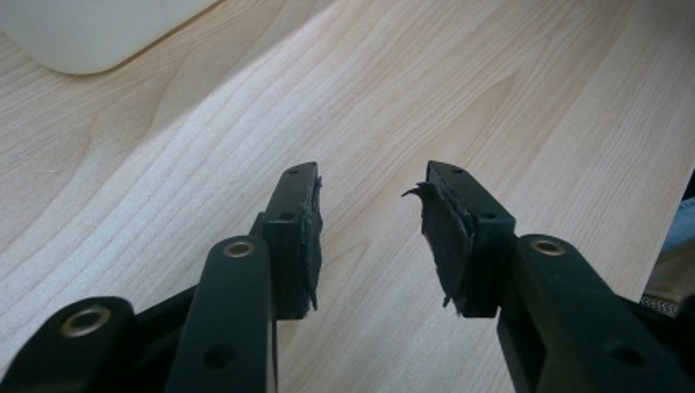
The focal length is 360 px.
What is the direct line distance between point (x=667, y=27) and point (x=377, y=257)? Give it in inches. Estimated: 11.3 inches.
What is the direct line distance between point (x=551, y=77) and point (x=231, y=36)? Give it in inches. Estimated: 7.7 inches.
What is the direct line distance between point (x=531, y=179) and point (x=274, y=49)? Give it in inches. Estimated: 6.3 inches.
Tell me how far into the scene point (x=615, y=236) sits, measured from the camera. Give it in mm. It's about 192 millimeters away.
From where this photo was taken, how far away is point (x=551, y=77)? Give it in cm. Looks like 22.5 centimeters.
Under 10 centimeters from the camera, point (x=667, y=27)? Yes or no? No
